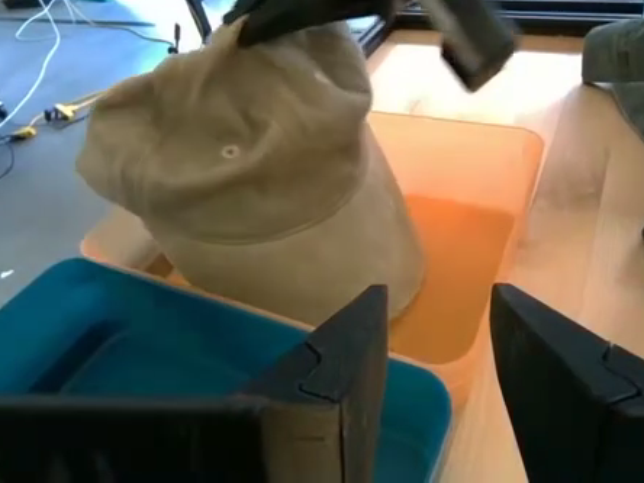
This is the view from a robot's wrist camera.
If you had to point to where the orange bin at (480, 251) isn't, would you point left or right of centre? left
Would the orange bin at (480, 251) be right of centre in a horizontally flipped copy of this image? no
